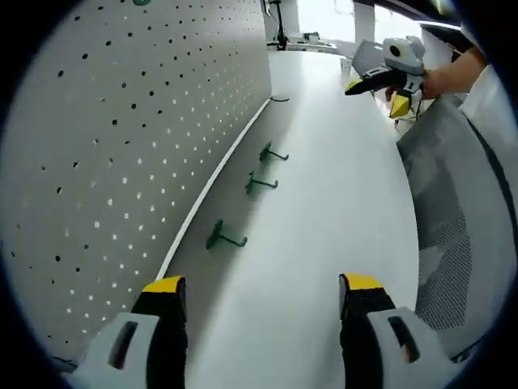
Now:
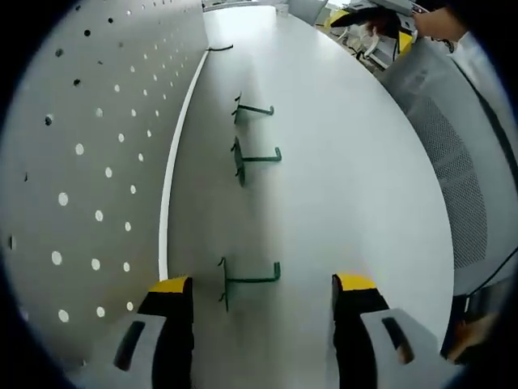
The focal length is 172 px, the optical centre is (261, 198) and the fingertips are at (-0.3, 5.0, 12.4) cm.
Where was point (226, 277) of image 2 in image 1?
[218, 233]
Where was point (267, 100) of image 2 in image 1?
[291, 149]
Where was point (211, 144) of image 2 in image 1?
[238, 171]
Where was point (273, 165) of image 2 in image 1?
[269, 189]
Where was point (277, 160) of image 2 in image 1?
[273, 187]
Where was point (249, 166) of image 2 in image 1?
[255, 185]
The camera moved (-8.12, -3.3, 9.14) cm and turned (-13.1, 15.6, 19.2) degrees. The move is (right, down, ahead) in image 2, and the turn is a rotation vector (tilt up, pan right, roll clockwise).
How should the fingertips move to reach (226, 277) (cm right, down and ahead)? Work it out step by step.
Match in image 1: (218, 233)
Lens distortion: small
Without the rotation = (218, 233) rotated by (13.1, -15.6, -19.2) degrees = (175, 216)
Shift in y = 216 − 277 = -61 px
Pixels from centre = 216 − 198 = 18 px
Depth = (focal length × move down − pixels from centre × move ahead) ÷ shift = (172 × (-3.3) − 18 × 9.14) ÷ (-61) = (-567.6 − 164.52) ÷ (-61) = -732.12 ÷ (-61) = 12.0 cm
Right of the camera ≈ -2.6 cm
Down from the camera ≈ 6.1 cm
Offset = (right, down, depth) − fingertips = (-2.6, 6.1, 12.0) − (-0.3, 5.0, 12.4) = (-2.3, 1.1, -0.4) cm
Is that point where the fingertips would close? maybe
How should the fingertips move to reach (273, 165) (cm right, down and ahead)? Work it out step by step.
Match in image 1: (269, 189)
Lens distortion: small
Without the rotation = (269, 189) rotated by (13.1, -15.6, -19.2) degrees = (211, 154)
Shift in x = 211 − 273 = -62 px
Pixels from centre = 211 − 261 = -50 px
Depth = (focal length × move right − pixels from centre × move ahead) ÷ shift = (172 × (-8.12) − (-50) × 9.14) ÷ (-62) = (-1396.64 − (-457)) ÷ (-62) = -939.64 ÷ (-62) = 15.2 cm
Right of the camera = (x − centre x) × depth ÷ focal length = (273 − 261) × 15.2 ÷ 172 = 1.1 cm
Down from the camera = (y − centre y) × depth ÷ focal length = (165 − 198) × 15.2 ÷ 172 = -2.9 cm
Offset = (right, down, depth) − fingertips = (1.1, -2.9, 15.2) − (-0.3, 5.0, 12.4) = (1.4, -7.9, 2.8) cm
Is that point where the fingertips would close? no
